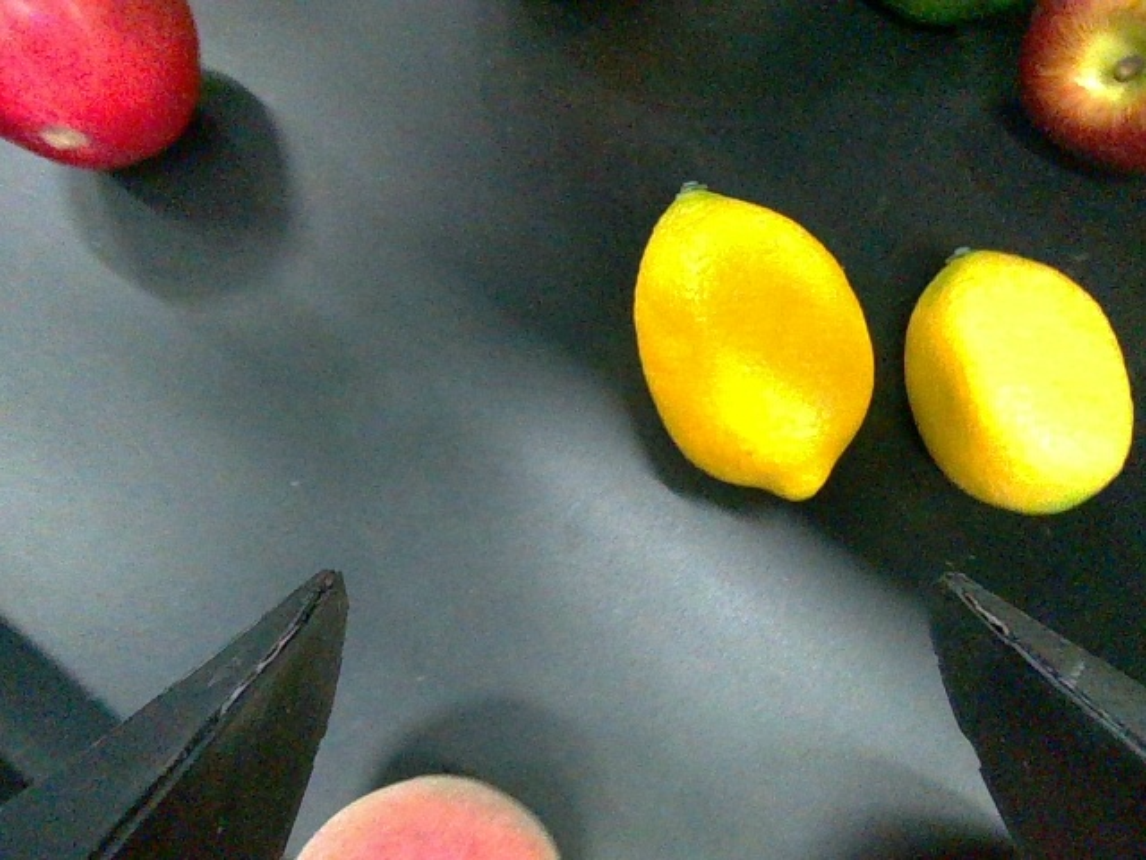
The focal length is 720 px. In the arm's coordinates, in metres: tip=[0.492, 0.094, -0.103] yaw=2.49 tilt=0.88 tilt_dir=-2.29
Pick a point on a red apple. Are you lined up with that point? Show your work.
Red apple: at (95, 77)
Where the gripper would land if lowered straight down: (557, 655)
Gap right in the image ≈ -0.148 m
Gap up in the image ≈ 0.160 m
Image right, in the arm's axes = (cos(yaw), sin(yaw)) = (cos(2.49), sin(2.49)) = (-0.795, 0.606)
Image up, in the arm's axes = (-sin(yaw), cos(yaw)) = (-0.606, -0.795)
Move = gap right * image right + gap up * image up = -0.148 * (-0.795, 0.606) + 0.160 * (-0.606, -0.795) = (0.021, -0.217) m
New position = tip + move = (0.492, 0.094) + (0.021, -0.217) = (0.513, -0.123) m
Length of the move = sqrt(0.021^2 + (-0.217)^2) = 0.218 m
Lined up (within 0.02 m)? 0.218 >= 0.02, so no
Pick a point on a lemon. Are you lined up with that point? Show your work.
Lemon: at (752, 341)
Where the gripper would land if lowered straight down: (557, 655)
Gap right in the image ≈ 0.045 m
Gap up in the image ≈ 0.077 m
Image right, in the arm's axes = (cos(yaw), sin(yaw)) = (cos(2.49), sin(2.49)) = (-0.795, 0.606)
Image up, in the arm's axes = (-sin(yaw), cos(yaw)) = (-0.606, -0.795)
Move = gap right * image right + gap up * image up = 0.045 * (-0.795, 0.606) + 0.077 * (-0.606, -0.795) = (-0.082, -0.034) m
New position = tip + move = (0.492, 0.094) + (-0.082, -0.034) = (0.410, 0.060) m
Length of the move = sqrt((-0.082)^2 + (-0.034)^2) = 0.089 m
Lined up (within 0.02 m)? 0.089 >= 0.02, so no
